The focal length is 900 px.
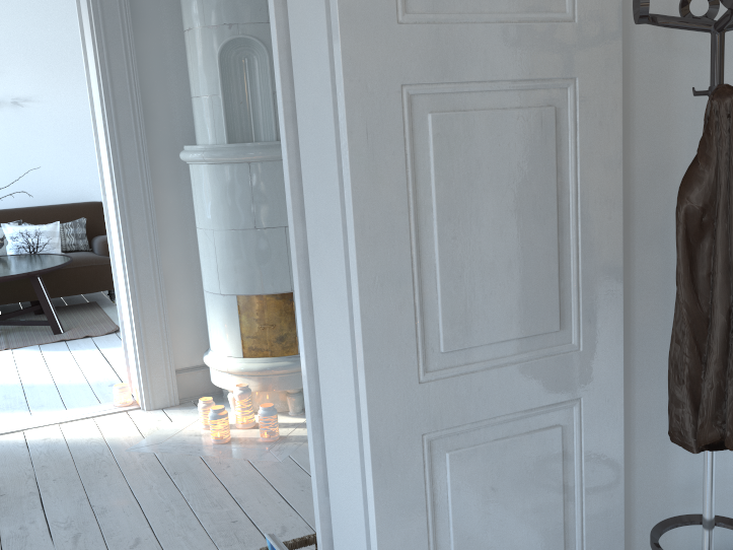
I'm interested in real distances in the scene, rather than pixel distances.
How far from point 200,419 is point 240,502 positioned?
97 centimetres

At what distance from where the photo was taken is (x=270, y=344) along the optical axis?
441 cm

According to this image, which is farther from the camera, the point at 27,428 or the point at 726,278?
the point at 27,428

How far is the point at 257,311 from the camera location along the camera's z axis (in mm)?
4383

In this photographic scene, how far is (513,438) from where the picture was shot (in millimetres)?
1987

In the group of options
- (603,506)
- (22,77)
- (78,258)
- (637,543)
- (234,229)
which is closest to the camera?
(603,506)

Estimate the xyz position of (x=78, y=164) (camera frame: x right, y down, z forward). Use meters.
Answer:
(-2.58, -0.98, 8.34)

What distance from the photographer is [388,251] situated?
1.80m

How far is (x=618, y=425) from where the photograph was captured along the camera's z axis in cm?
211

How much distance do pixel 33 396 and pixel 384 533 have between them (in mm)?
3825

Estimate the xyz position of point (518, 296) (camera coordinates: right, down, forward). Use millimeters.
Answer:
(331, 47, 1942)

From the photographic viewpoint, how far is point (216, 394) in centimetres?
493

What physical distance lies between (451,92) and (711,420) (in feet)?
2.75

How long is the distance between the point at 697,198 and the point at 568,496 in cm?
79

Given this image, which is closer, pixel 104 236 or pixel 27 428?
pixel 27 428

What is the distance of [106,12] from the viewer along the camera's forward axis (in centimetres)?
445

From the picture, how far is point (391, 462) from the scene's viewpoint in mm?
1867

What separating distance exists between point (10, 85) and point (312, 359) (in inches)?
268

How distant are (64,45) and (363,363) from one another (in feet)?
23.6

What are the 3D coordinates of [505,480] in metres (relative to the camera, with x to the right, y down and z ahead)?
(0.31, 0.46, 1.99)

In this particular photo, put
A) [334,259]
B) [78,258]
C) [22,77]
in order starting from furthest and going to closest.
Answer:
[22,77] > [78,258] > [334,259]

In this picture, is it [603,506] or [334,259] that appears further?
[603,506]

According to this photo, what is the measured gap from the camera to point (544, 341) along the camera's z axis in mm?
1996
